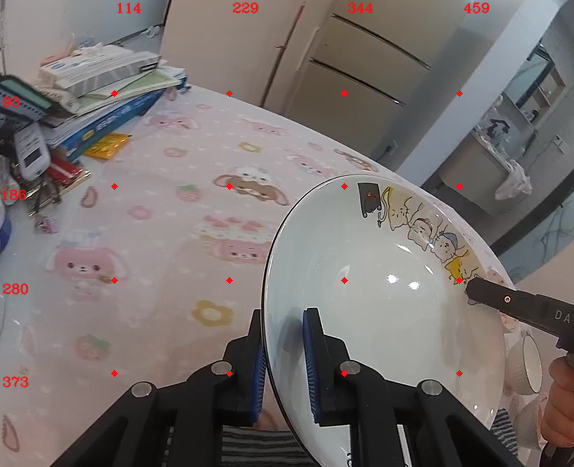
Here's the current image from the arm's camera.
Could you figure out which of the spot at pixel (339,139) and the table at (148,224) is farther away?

spot at pixel (339,139)

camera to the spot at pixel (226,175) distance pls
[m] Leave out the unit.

0.34

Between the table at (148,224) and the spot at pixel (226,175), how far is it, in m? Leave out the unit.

0.13

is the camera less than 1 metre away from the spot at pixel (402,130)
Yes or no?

No.

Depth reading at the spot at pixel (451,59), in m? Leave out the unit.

1.14

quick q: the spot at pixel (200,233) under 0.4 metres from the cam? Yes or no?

Yes.

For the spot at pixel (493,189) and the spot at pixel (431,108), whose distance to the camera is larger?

spot at pixel (493,189)

